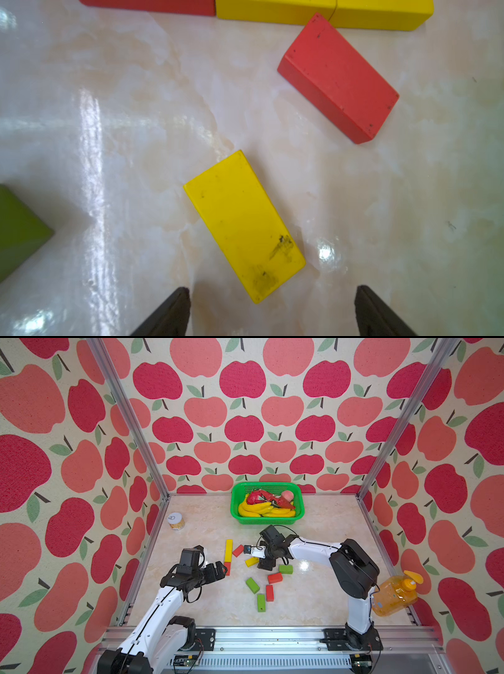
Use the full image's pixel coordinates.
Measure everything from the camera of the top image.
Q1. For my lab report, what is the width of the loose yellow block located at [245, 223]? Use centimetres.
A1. 2.9cm

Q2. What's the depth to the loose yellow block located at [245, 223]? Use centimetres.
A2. That's 9.2cm.

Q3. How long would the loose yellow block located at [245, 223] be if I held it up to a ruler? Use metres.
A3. 0.058m or so.

